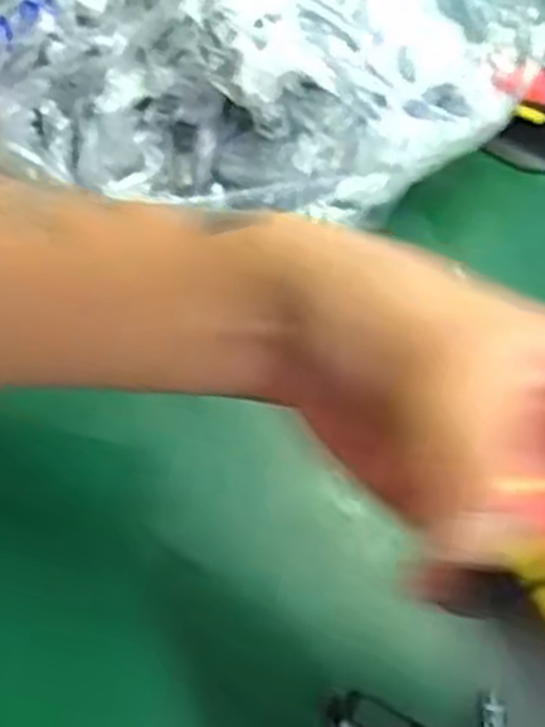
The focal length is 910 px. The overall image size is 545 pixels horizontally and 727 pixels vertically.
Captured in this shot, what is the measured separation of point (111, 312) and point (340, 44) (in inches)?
9.31

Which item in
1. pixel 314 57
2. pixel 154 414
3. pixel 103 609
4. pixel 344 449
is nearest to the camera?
pixel 344 449

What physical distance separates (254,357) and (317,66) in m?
0.23

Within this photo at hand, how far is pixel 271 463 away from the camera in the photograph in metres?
0.42

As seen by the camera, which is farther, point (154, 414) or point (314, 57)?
point (314, 57)

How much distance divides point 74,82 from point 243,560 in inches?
10.47

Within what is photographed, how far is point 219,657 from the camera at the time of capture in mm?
381

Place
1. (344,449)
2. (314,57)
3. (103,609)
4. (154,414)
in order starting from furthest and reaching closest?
(314,57) > (154,414) > (103,609) > (344,449)

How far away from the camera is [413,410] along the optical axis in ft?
0.81

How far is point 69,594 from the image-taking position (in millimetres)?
401

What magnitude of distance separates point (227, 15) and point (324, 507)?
25.5 cm

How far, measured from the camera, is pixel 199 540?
0.41 metres

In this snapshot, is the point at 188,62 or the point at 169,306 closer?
the point at 169,306

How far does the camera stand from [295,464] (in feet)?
1.38

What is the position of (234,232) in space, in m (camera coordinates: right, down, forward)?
(-0.013, -0.041, 0.299)

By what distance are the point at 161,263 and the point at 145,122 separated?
0.22 meters

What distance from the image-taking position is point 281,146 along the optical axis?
0.50 meters

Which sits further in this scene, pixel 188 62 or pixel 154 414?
pixel 188 62

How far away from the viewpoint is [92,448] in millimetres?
431

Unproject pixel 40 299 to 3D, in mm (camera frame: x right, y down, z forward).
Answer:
(-83, -22, 326)

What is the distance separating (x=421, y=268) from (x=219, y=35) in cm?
26.8

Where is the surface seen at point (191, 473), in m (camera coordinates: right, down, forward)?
(-0.038, 0.052, 0.424)

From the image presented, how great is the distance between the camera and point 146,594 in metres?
0.40
